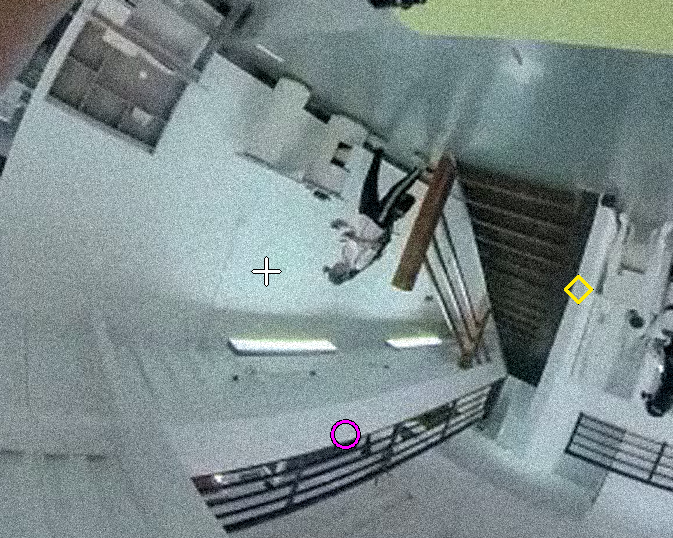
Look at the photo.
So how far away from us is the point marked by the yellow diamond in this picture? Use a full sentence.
Measured from the camera, the point marked by the yellow diamond is 2.09 meters away.
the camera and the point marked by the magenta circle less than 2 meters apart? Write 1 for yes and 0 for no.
0
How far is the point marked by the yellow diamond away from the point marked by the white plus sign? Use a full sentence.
Between the point marked by the yellow diamond and the point marked by the white plus sign, the distance is 2.81 meters.
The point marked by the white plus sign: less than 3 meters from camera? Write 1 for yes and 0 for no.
0
